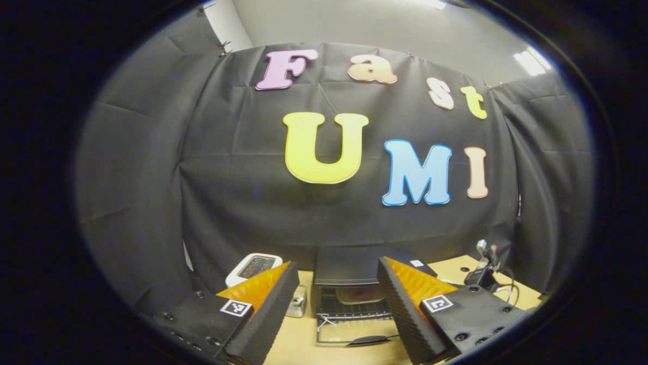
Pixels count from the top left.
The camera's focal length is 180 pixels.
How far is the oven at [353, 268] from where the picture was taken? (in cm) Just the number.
44.2
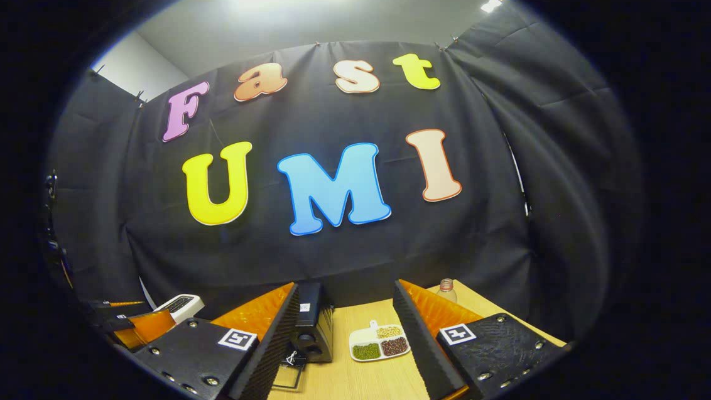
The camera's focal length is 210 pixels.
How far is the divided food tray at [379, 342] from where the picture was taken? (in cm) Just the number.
42.7
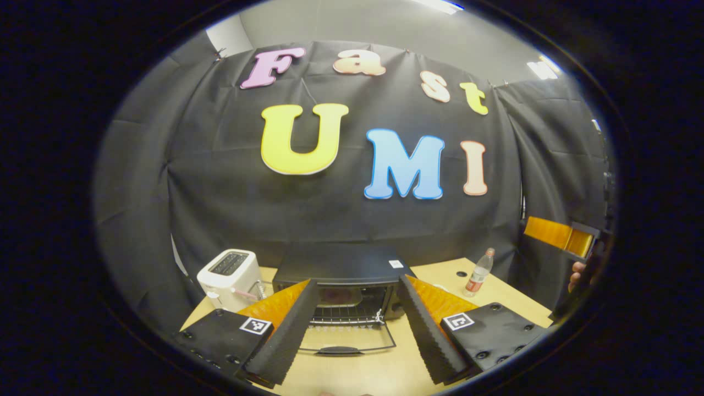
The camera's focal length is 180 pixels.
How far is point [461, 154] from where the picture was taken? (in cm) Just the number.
71.5
